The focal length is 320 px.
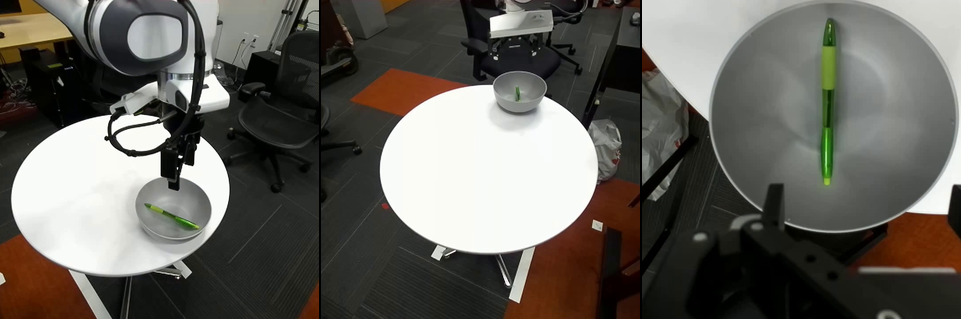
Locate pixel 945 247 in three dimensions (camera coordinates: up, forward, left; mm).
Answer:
(-367, 1356, -603)

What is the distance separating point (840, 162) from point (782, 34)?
0.117 meters

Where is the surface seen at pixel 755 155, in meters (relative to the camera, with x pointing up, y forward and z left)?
(0.004, 0.253, 0.036)

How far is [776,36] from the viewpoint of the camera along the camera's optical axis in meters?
0.222

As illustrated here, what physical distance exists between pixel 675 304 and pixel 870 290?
48 mm

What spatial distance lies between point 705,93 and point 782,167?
94 millimetres

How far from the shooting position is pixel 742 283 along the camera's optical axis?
117 mm

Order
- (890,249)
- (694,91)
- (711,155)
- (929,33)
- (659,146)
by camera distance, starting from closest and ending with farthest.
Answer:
(929,33)
(694,91)
(659,146)
(711,155)
(890,249)

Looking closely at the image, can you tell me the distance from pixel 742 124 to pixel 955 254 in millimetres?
1398

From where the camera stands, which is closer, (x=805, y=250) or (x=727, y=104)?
(x=805, y=250)

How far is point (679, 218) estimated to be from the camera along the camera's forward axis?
135.2cm

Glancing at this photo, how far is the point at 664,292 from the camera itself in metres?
0.085

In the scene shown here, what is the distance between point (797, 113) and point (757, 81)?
0.161 ft

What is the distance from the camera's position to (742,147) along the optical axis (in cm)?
24.5

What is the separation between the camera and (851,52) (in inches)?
9.87

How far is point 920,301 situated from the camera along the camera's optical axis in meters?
0.084

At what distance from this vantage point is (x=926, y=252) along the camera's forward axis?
1.374m

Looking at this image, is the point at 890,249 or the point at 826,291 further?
the point at 890,249

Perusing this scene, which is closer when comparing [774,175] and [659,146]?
[774,175]

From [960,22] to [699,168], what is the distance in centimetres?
111.4

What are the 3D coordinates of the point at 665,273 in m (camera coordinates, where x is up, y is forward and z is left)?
(-0.032, 0.093, 0.038)

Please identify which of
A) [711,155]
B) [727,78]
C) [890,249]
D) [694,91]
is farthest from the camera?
[890,249]

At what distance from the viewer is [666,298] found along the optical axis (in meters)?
0.083
